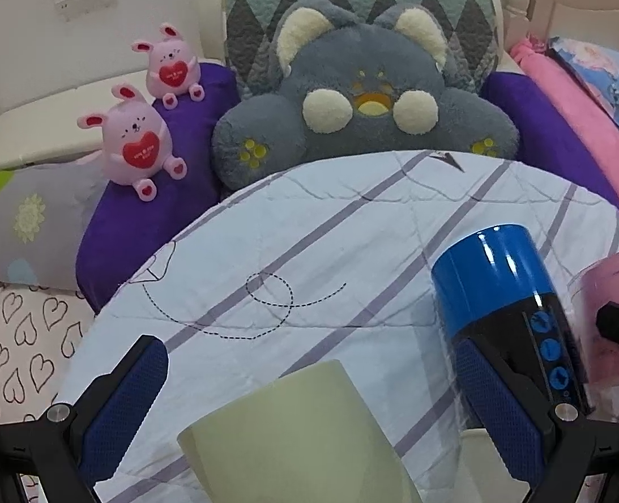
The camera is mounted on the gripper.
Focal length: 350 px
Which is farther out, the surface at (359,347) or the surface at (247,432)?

The surface at (359,347)

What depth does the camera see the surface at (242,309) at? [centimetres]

Roughly 20.4 cm

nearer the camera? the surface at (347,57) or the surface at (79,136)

The surface at (347,57)

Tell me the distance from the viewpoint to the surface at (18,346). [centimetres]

Roughly 60.5 cm

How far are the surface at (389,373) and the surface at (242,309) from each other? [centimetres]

Roughly 9.3 cm

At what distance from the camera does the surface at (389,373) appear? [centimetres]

Roughly 18.0 cm

